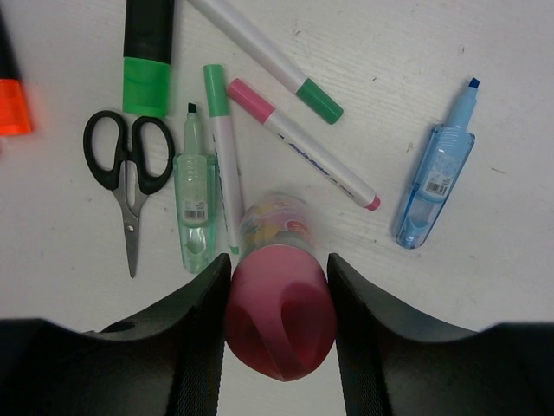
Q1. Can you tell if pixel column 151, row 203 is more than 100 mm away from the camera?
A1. Yes

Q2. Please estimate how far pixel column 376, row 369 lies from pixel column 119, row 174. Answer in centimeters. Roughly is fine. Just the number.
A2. 21

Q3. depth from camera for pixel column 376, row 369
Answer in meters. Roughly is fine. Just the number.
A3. 0.07

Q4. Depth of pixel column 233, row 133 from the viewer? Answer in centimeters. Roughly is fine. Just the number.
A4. 22

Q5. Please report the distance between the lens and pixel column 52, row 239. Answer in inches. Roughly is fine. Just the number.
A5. 9

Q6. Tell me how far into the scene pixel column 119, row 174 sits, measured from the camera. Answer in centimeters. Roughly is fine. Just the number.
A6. 23

